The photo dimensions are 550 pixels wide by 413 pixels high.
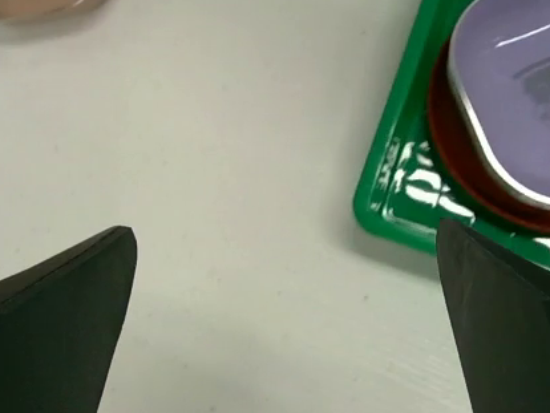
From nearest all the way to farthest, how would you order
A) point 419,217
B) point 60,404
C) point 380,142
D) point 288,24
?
point 60,404 → point 380,142 → point 419,217 → point 288,24

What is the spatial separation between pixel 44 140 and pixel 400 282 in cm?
30.1

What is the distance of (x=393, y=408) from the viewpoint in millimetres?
347

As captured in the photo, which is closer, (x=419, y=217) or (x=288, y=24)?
(x=419, y=217)

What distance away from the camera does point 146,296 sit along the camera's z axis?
394mm

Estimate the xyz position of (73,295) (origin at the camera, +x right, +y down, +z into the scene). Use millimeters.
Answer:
(-42, 18, 113)

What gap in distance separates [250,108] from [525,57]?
197 millimetres

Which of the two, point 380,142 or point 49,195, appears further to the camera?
point 49,195

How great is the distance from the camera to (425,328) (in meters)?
0.349

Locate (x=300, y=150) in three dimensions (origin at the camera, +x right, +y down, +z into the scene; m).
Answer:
(0.019, -0.041, 0.384)

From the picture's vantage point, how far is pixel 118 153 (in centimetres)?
41.6

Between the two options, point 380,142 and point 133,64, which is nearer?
point 380,142

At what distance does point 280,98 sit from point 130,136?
0.402 feet

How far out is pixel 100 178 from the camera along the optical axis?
1.366 feet

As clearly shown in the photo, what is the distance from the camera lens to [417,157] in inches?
14.21

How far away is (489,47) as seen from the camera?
32.7 cm

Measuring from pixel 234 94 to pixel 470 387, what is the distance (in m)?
0.315

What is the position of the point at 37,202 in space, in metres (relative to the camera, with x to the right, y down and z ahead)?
(-0.187, -0.004, 0.425)

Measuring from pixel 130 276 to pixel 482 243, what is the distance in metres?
0.093

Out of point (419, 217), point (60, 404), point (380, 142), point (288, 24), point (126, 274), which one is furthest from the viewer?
point (288, 24)

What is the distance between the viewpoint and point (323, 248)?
0.371 metres

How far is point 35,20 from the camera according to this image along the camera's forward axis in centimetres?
44.3
